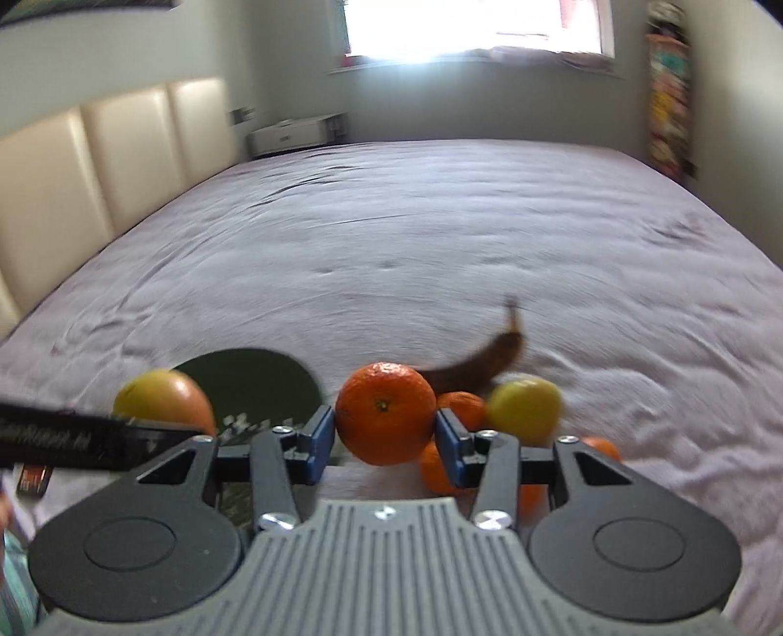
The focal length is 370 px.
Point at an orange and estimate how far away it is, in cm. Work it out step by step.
Pixel: (384, 409)
Opposite edges: (385, 362), (385, 465)
Span in the image = 465 - 362 = 103 px
Physical span ~ 4.1 cm
Distance = focal length * physical span / span in the image = 370 * 4.1 / 103 = 14.7 cm
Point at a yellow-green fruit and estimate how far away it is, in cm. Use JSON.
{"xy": [526, 407], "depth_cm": 27.5}
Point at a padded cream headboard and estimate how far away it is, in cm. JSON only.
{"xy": [93, 169], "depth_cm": 85.0}
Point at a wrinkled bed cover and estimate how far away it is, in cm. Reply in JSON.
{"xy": [341, 259], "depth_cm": 62.5}
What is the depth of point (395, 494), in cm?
28.1
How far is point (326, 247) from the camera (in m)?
0.672
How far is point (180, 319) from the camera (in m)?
0.529
